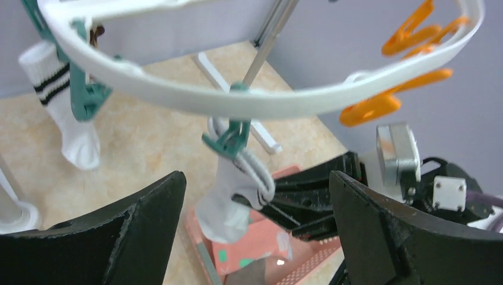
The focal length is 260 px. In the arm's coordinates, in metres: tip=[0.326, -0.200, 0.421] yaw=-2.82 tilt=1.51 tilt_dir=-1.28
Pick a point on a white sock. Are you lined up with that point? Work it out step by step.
White sock: pixel (47, 72)
Where the gripper would land, going straight down: (163, 278)
Offset right in the picture: about -0.171 m
Offset up in the picture: about 0.121 m
Picture right, in the arm's axes = (cos(yaw), sin(yaw)) = (cos(-2.82), sin(-2.82)) = (-0.949, -0.316)
Picture up, in the arm's axes = (-sin(yaw), cos(yaw)) = (0.316, -0.949)
Move = offset right * picture right + offset up * picture up = -0.171 * (-0.949, -0.316) + 0.121 * (0.316, -0.949) = (0.201, -0.061) m
Goal = tip + move = (0.326, -0.200) + (0.201, -0.061) = (0.527, -0.261) m
Length of the move = sqrt(0.201^2 + (-0.061)^2) = 0.210 m
Lined up (within 0.02 m)? 0.210 >= 0.02, so no
